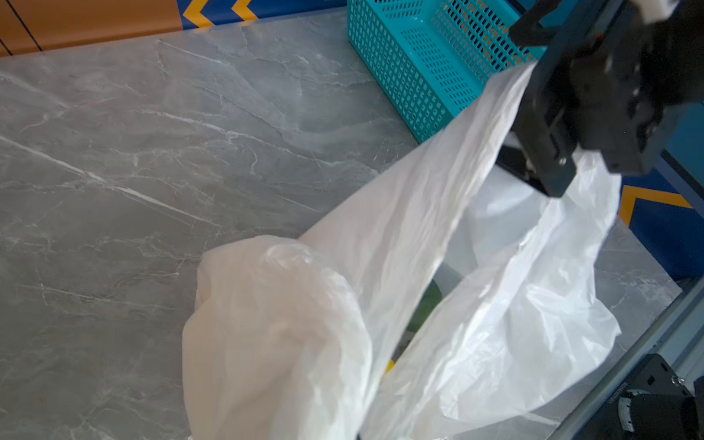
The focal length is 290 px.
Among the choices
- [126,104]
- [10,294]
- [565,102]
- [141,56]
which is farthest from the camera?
[141,56]

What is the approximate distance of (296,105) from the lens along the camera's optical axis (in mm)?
459

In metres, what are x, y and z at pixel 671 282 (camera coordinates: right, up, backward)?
(0.511, -0.095, -0.513)

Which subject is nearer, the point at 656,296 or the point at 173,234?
the point at 173,234

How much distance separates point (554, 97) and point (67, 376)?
0.419m

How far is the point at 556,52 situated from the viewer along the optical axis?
0.453ft

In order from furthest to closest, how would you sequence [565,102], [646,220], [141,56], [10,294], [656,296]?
1. [646,220]
2. [656,296]
3. [141,56]
4. [10,294]
5. [565,102]

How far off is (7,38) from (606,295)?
0.924 meters

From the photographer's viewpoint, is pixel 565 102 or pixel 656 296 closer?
pixel 565 102

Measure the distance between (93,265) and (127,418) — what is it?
0.150 m

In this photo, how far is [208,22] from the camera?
50.5 centimetres

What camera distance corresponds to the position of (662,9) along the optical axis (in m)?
0.122

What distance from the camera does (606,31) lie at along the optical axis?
127 millimetres

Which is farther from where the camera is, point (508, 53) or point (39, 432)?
point (508, 53)

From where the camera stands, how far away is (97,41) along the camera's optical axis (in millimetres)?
431

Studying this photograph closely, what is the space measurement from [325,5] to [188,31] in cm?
28.1

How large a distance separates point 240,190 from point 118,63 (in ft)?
0.865

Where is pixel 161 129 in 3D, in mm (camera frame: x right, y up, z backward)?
(-260, 115, -379)

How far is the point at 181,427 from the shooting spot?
258mm

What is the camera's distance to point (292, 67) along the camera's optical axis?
49.1cm

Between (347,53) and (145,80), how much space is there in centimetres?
33.4

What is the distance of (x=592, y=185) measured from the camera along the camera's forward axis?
0.582 feet

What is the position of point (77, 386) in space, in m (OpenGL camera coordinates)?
(-0.258, -0.146, -0.248)
